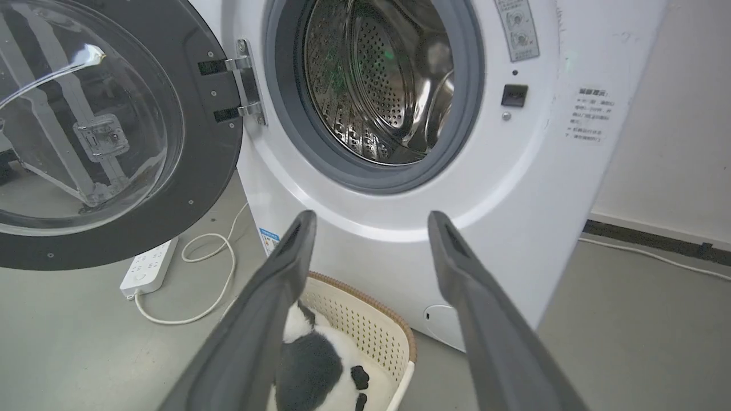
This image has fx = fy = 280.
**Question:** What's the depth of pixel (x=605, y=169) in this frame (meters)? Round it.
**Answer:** 0.26 m

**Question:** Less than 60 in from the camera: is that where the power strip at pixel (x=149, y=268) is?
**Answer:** Yes

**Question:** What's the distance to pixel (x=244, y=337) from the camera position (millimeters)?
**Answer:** 63 mm

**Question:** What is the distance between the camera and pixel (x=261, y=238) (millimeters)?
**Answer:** 700 mm

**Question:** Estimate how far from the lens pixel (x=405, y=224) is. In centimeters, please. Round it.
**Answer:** 45 cm

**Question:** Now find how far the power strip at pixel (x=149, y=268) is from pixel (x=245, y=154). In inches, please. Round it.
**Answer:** 20 in

